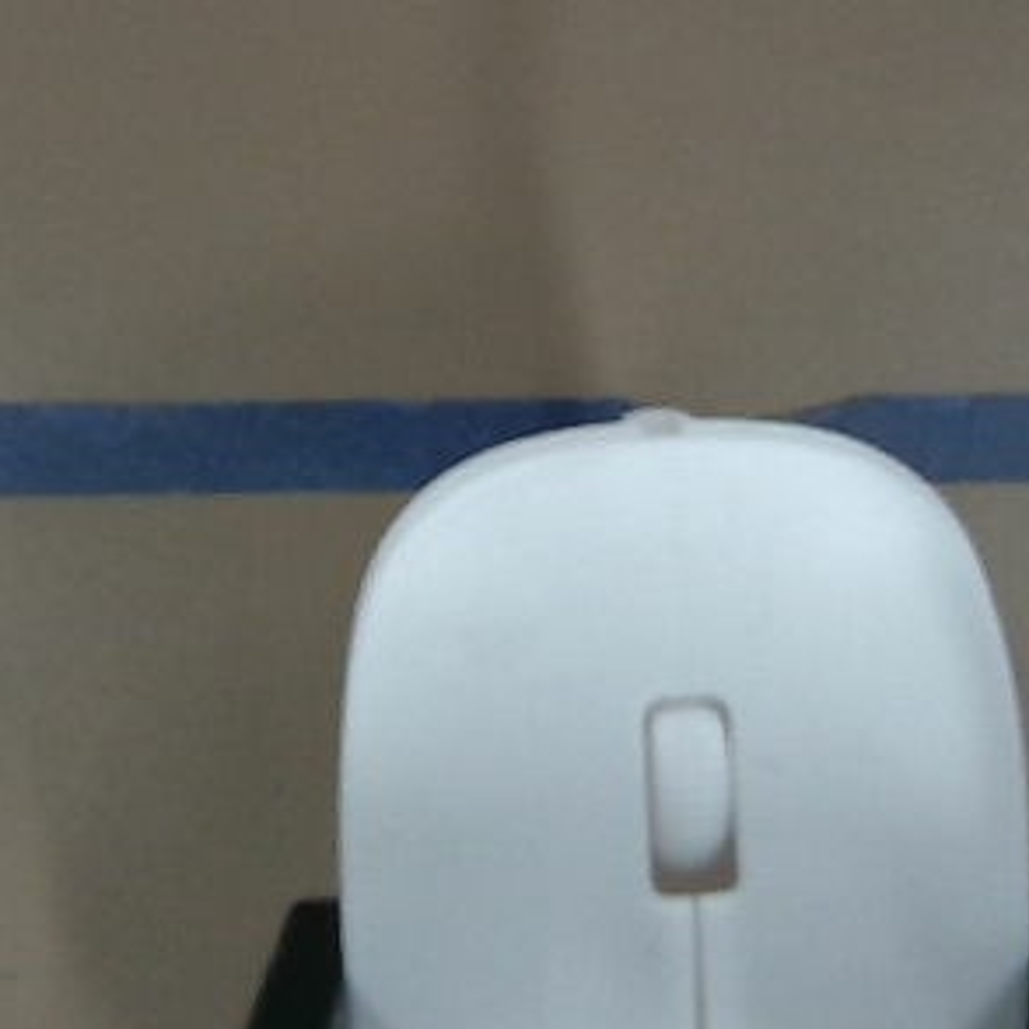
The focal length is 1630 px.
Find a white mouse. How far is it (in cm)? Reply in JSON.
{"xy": [684, 820], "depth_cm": 13.2}
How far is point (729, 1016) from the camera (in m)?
0.134
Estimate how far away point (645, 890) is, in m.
0.132
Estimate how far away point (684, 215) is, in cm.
17.1
